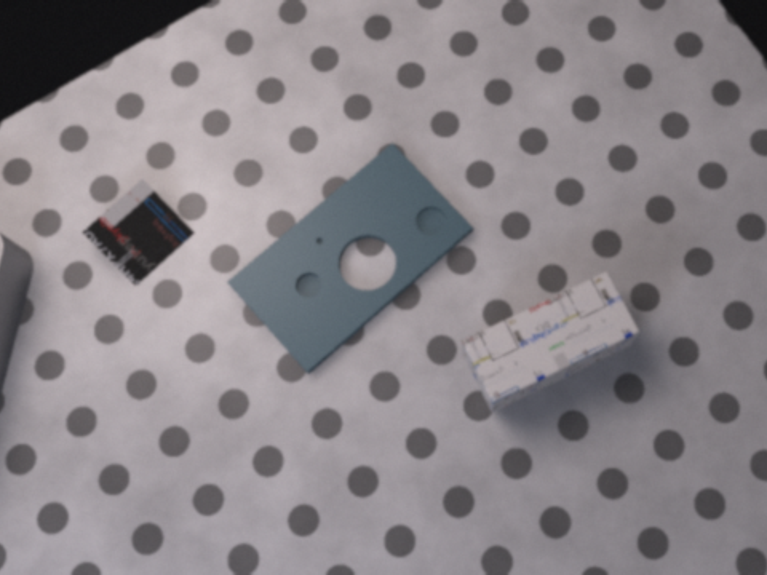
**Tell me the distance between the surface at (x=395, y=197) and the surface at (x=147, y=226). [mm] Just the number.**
189

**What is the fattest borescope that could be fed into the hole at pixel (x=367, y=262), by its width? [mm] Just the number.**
43

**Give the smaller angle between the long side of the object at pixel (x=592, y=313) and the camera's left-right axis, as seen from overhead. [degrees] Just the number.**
25

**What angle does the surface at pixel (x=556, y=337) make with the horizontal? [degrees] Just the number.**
0

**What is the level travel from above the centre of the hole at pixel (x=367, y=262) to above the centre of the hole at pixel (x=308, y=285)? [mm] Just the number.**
47

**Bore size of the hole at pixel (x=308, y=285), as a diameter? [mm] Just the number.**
19

